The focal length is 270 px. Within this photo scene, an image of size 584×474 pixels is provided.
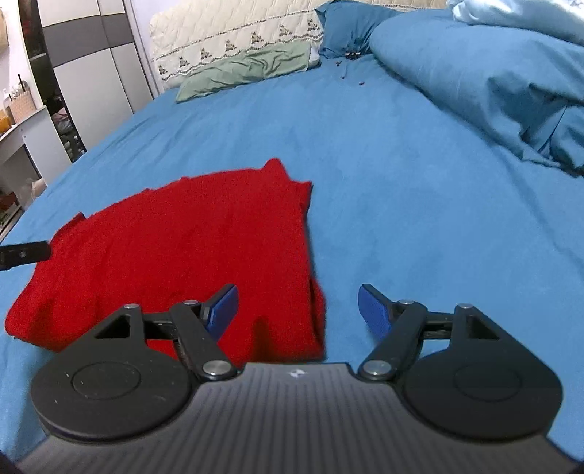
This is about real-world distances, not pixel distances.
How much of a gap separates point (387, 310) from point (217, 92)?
3.969 ft

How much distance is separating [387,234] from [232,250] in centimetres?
15.4

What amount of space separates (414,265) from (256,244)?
15.0cm

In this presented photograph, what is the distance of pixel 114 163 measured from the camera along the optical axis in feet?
2.116

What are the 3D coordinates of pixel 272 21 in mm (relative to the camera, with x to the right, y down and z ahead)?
(-134, -1189, 1183)

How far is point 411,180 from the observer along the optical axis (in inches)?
12.02

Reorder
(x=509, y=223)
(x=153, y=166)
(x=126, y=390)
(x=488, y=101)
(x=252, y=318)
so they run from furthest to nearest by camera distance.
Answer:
(x=153, y=166), (x=488, y=101), (x=509, y=223), (x=252, y=318), (x=126, y=390)

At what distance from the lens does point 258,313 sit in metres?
0.186

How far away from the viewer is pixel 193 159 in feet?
1.637

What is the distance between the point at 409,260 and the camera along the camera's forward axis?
22.5 centimetres

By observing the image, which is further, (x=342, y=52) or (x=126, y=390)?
(x=342, y=52)

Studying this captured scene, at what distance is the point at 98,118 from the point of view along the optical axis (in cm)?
111.3

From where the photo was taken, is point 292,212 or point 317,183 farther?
point 317,183

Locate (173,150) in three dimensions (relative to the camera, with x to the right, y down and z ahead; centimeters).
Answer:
(-29.5, -19.8, 58.3)

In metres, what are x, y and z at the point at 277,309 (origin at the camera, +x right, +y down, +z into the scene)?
(-0.014, 0.055, 0.189)

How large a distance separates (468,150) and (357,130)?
0.195 metres

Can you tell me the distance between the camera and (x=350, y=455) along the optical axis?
35mm

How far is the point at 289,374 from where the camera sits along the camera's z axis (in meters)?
0.058

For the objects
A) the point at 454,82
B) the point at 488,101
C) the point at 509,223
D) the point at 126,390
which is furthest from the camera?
the point at 454,82

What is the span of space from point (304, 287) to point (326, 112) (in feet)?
1.504

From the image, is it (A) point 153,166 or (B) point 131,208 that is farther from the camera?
(A) point 153,166

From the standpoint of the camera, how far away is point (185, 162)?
1.656 ft

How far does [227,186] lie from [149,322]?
0.991 feet
